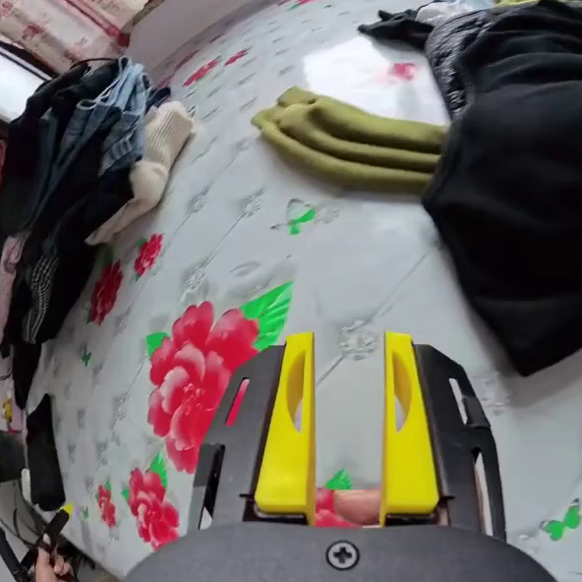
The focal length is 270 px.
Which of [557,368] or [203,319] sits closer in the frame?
[557,368]

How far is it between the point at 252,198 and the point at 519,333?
40.4 cm

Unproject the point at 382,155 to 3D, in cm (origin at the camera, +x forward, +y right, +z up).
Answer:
(30.7, 10.5, 16.8)

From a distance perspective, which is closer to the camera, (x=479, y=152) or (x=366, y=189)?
(x=479, y=152)

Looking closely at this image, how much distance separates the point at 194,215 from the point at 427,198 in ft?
1.340

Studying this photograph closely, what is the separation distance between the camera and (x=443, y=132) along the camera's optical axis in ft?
0.865

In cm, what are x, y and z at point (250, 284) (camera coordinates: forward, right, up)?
(37.1, -5.5, 0.9)

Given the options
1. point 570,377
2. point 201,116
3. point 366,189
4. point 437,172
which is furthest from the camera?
point 201,116

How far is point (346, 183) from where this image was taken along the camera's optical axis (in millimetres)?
352

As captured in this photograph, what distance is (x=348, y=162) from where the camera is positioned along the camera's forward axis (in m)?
0.333

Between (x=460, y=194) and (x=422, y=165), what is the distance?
0.081 m

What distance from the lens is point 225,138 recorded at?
1.857 feet

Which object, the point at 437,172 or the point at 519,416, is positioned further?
the point at 437,172

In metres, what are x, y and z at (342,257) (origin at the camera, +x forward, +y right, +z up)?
(0.316, 0.059, 0.040)

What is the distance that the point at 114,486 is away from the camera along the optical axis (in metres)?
0.417

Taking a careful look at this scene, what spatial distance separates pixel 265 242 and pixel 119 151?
0.417 meters

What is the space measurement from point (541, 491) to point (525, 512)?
2.6cm

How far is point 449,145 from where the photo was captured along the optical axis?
0.239 metres

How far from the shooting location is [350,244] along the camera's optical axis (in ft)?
1.039

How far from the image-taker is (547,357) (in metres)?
0.163

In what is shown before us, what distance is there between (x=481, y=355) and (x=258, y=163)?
44.5 cm

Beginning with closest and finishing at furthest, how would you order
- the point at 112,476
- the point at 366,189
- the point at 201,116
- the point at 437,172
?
the point at 437,172
the point at 366,189
the point at 112,476
the point at 201,116

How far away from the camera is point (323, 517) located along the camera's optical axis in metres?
0.221
